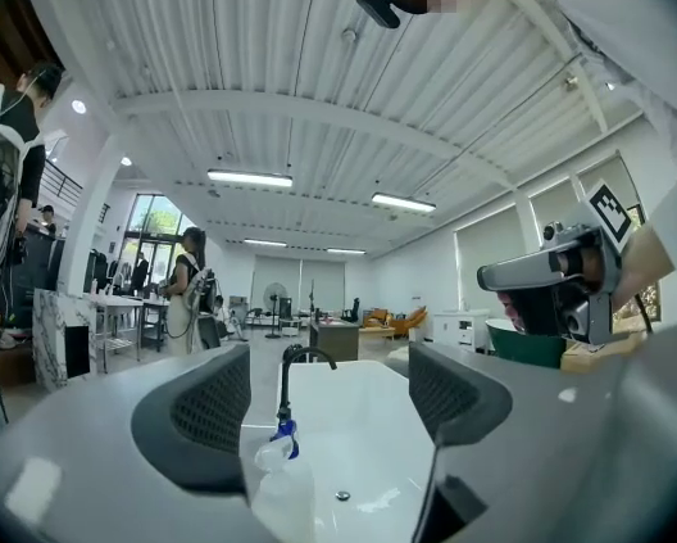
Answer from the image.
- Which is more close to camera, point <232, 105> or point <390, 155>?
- Point <232, 105>.
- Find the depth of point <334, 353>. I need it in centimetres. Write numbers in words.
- Two hundred ten centimetres.
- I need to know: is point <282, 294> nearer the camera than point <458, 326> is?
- No.
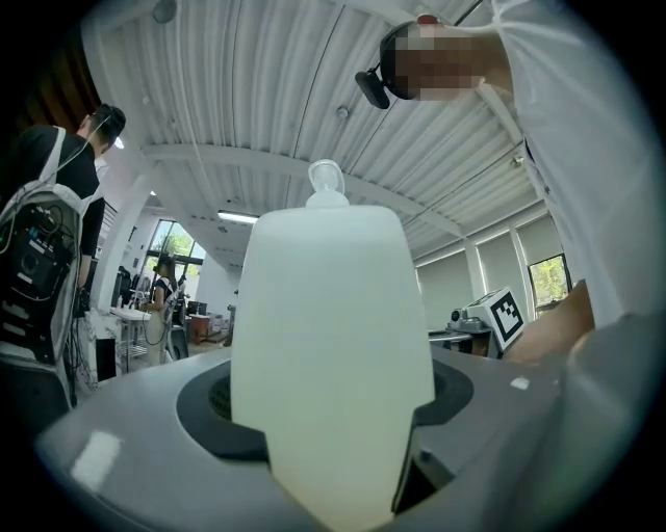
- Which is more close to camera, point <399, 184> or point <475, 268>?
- Point <399, 184>.
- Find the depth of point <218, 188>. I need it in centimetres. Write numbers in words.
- Two hundred five centimetres.
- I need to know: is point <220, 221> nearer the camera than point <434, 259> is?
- Yes.
